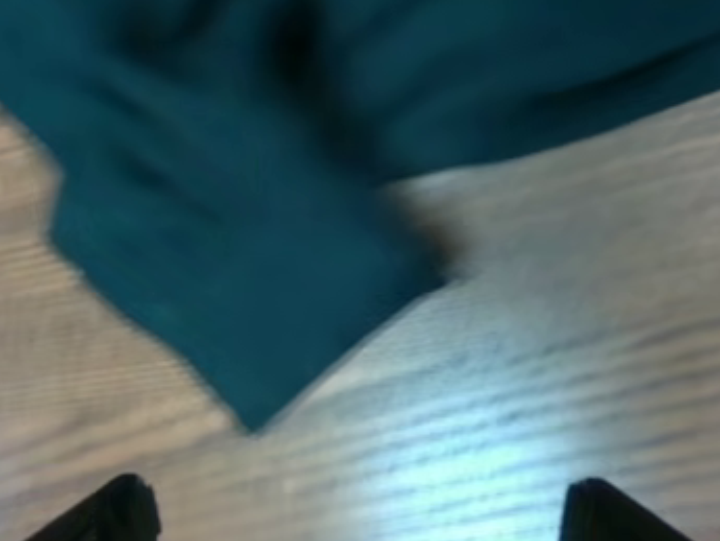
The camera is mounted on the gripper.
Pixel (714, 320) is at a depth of 22.5 cm.
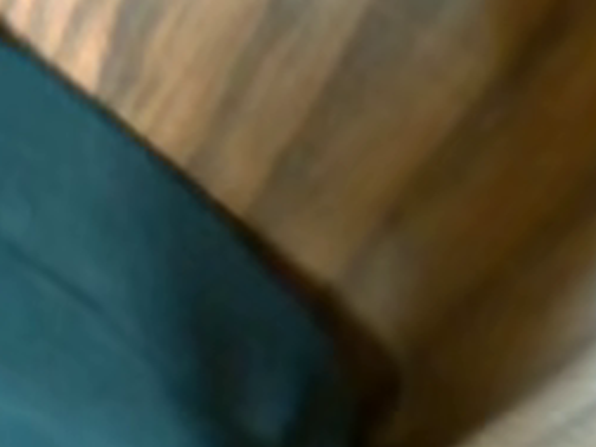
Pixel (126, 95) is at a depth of 6.8 cm.
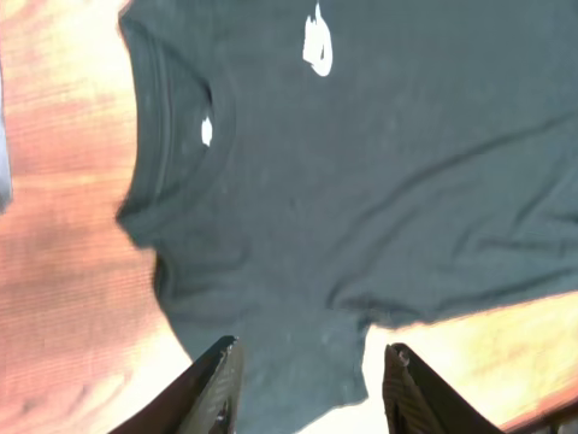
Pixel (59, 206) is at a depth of 28.6 cm.
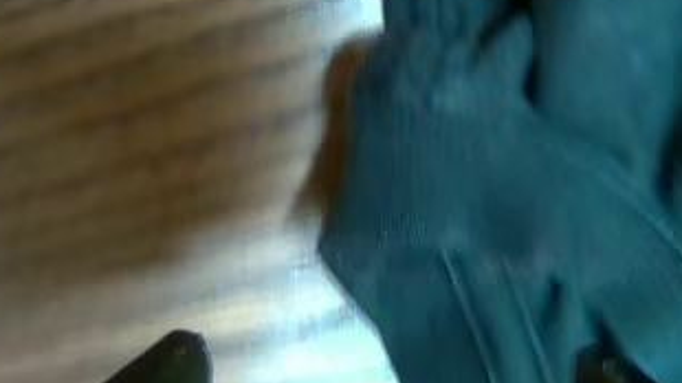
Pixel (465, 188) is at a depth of 11.1 cm.
